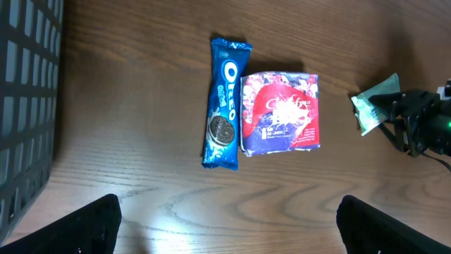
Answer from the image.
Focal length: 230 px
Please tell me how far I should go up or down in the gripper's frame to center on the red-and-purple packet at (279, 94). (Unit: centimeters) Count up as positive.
-3.2
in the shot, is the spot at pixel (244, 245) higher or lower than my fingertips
lower
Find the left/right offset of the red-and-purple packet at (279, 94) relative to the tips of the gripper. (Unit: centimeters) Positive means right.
7.7
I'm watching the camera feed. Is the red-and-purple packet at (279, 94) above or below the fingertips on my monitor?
above
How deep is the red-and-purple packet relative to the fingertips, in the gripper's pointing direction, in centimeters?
25.4
